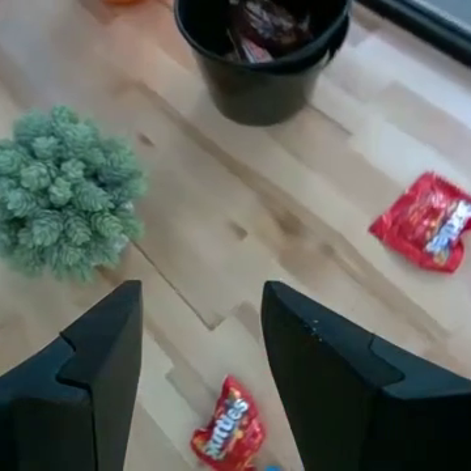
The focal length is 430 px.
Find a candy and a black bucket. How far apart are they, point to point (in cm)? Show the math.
Candy: pixel (420, 228), depth: about 36.6 cm
Black bucket: pixel (261, 92), depth: about 36.9 cm
Offset across the image: about 18.2 cm
Depth offset = 36.9 - 36.6 = 0.3 cm
Distance = sqrt(offset across the image^2 + depth offset^2) = sqrt(18.2^2 + 0.3^2) = 18.2 cm
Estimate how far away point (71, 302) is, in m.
0.418
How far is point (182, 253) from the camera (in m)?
0.412
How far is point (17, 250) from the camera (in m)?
0.335
